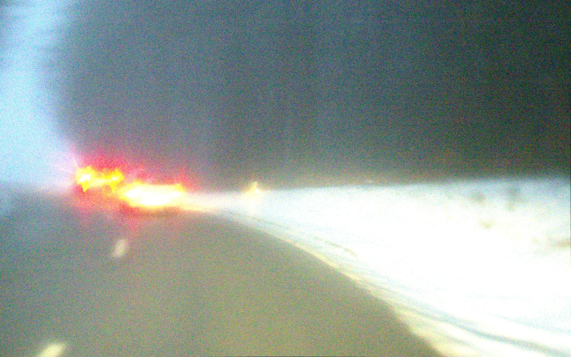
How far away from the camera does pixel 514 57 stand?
24.2 metres

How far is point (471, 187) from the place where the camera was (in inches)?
850

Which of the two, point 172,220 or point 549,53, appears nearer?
point 549,53

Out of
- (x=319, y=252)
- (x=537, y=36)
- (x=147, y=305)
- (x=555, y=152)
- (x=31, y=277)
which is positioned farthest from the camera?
(x=537, y=36)

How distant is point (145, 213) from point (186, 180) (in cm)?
157

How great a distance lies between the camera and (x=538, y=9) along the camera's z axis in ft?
78.5

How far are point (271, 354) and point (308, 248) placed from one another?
33.3 feet

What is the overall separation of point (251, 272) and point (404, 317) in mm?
4251

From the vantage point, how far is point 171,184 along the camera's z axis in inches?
1158

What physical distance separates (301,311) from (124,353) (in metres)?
2.64

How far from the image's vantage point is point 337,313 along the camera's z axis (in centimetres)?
1010

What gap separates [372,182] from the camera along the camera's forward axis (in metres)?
31.3

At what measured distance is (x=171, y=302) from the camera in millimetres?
10724

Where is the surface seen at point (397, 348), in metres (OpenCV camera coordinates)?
(0.90, 1.37, 8.10)

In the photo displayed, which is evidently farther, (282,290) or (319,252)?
(319,252)

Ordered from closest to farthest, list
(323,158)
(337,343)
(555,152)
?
(337,343) → (555,152) → (323,158)

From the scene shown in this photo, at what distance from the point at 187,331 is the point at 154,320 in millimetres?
759

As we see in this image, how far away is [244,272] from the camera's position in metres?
13.9

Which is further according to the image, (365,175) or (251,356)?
(365,175)

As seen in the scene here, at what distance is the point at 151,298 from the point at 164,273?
8.54ft

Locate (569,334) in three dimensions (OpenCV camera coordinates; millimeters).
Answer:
(2560, 1414, 9109)

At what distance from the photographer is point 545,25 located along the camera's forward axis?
73.7ft

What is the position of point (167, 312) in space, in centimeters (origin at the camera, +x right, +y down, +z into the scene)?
(-116, 137, 1016)
